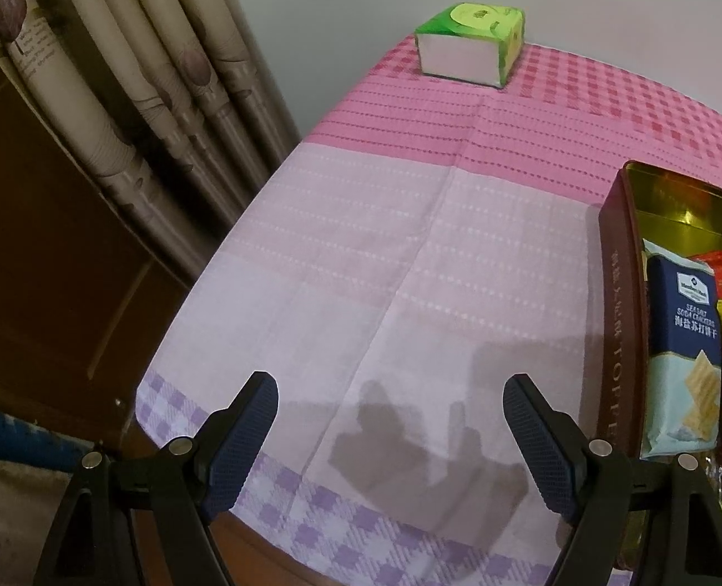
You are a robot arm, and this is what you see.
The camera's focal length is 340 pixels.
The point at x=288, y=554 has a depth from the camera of 148 millimetres.
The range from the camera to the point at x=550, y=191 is 217 millimetres.
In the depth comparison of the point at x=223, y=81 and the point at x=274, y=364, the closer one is the point at x=274, y=364.
